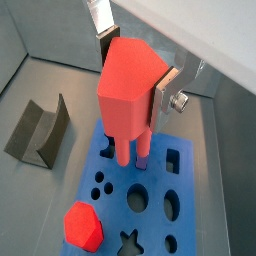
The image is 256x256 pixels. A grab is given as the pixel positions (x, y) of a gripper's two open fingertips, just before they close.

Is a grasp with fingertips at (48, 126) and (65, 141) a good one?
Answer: Yes

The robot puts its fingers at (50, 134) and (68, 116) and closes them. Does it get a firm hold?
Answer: No

